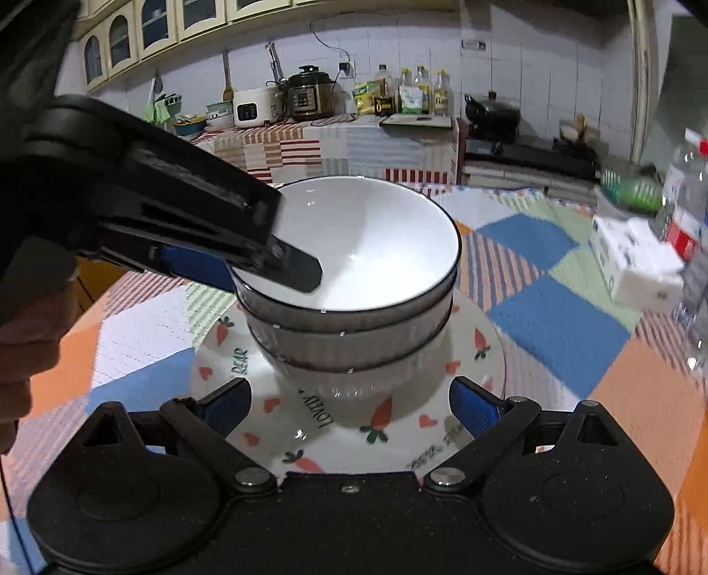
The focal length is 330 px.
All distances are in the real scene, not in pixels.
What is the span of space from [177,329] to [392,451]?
0.871 feet

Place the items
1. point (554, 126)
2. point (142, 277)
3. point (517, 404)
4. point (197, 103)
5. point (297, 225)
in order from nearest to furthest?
point (517, 404)
point (297, 225)
point (142, 277)
point (554, 126)
point (197, 103)

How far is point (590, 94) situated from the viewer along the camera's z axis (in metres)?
1.068

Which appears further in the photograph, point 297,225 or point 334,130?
point 334,130

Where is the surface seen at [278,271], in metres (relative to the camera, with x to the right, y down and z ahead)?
(-0.032, -0.017, 0.150)

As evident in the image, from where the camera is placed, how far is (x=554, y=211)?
0.482 m

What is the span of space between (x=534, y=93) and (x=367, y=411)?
5.793 ft

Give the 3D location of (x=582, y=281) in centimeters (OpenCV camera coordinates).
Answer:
(28.4, -3.2, 32.7)

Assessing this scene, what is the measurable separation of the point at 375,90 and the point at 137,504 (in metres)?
1.755

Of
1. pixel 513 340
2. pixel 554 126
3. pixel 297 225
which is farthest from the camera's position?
pixel 554 126

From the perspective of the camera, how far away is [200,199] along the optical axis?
8.5cm

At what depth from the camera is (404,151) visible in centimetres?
121.6

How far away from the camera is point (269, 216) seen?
0.345 feet

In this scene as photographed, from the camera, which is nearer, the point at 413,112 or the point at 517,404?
the point at 517,404

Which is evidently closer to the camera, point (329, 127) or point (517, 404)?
point (517, 404)

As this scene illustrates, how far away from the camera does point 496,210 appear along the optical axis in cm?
48.9

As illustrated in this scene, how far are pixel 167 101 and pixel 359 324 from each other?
2306mm

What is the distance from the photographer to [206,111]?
5.544ft

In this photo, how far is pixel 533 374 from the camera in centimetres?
24.1

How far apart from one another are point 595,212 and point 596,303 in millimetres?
272

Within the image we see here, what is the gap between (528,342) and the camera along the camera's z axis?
269mm

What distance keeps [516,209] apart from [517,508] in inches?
21.77

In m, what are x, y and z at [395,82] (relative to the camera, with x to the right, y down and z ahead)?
(0.235, -1.124, 1.363)
